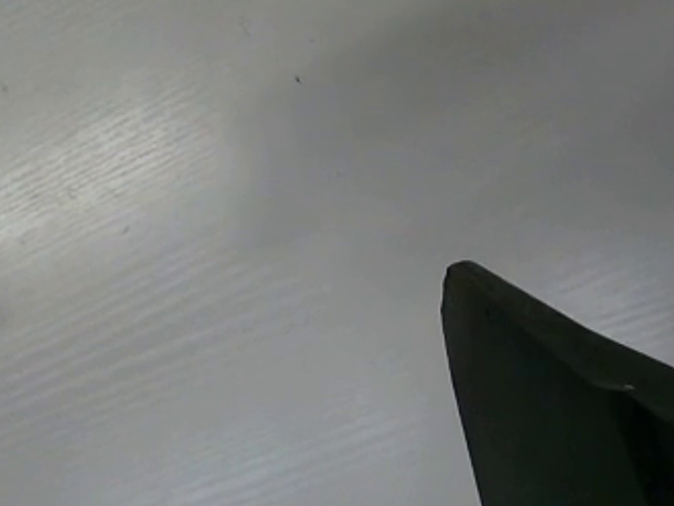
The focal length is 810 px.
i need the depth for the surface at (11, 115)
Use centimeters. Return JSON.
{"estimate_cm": 28.4}
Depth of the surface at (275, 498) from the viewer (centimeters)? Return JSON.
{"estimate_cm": 32.3}
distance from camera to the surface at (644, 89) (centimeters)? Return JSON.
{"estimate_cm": 28.2}
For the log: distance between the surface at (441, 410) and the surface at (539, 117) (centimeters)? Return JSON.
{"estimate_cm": 11.3}
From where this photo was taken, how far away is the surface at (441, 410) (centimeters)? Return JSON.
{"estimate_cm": 31.2}
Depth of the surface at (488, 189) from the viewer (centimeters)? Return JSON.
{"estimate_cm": 29.1}
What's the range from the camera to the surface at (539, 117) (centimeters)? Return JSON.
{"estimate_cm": 28.5}
